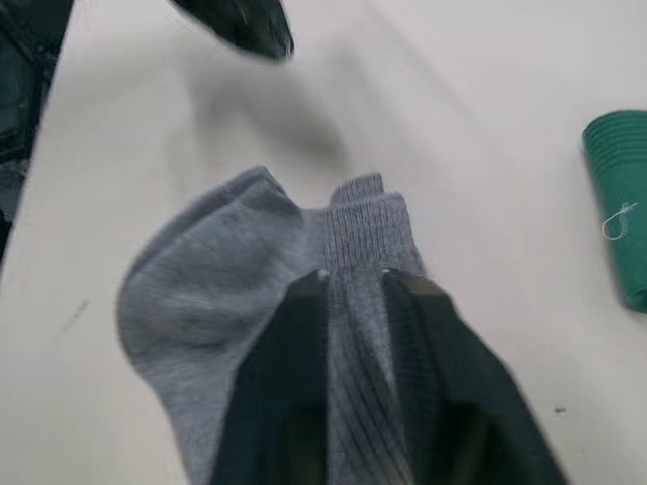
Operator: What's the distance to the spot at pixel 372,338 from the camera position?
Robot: 10.8 cm.
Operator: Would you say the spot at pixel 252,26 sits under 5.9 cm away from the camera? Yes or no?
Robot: No.
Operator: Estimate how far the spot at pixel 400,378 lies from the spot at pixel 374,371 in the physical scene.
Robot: 2.4 cm.
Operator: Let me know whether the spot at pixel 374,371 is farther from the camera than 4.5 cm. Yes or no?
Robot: Yes.
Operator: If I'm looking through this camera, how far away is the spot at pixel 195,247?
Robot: 11.7 cm.
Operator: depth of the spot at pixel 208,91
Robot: 23.5 cm.
